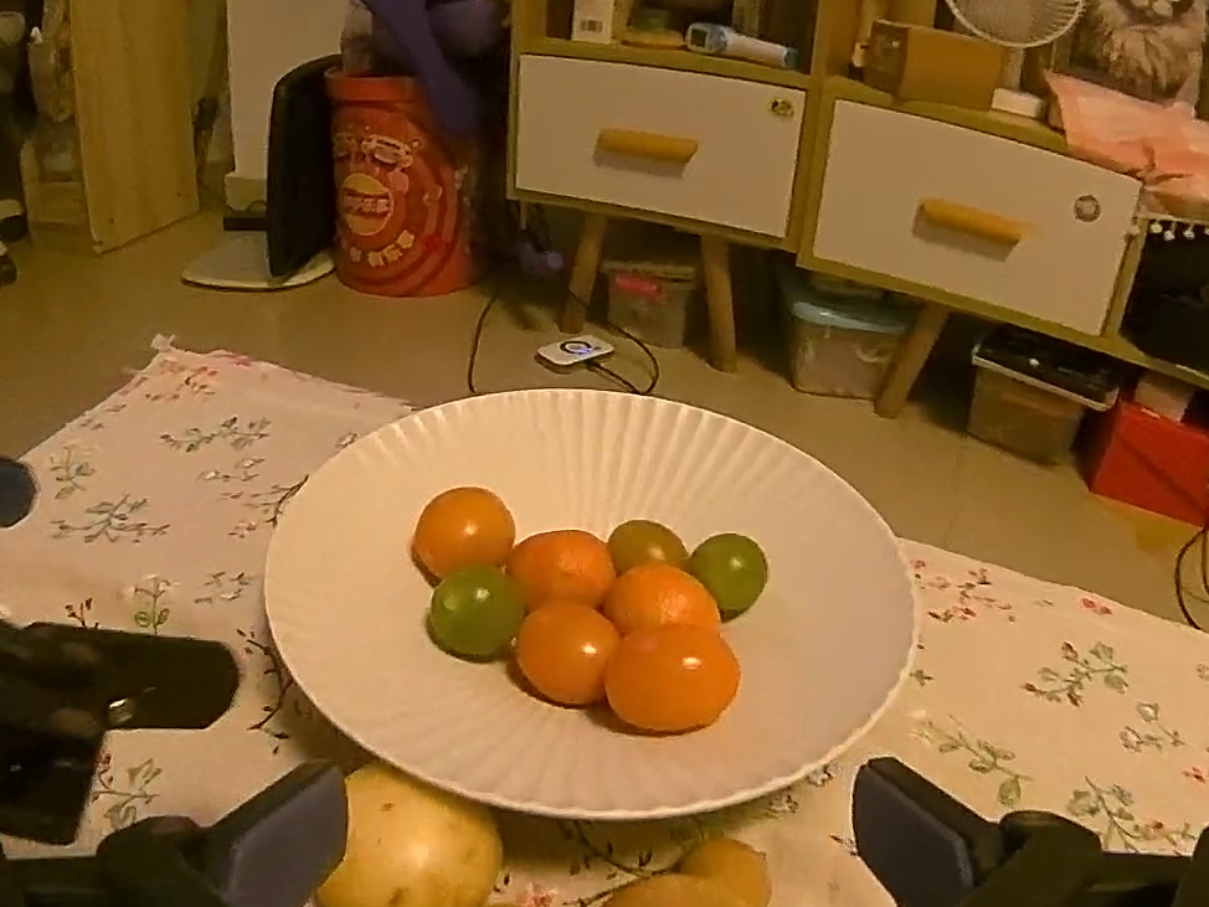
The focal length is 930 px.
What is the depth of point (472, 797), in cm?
23.3
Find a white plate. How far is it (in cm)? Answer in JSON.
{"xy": [781, 511], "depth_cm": 34.5}
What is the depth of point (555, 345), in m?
1.210
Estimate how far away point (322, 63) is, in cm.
120.3
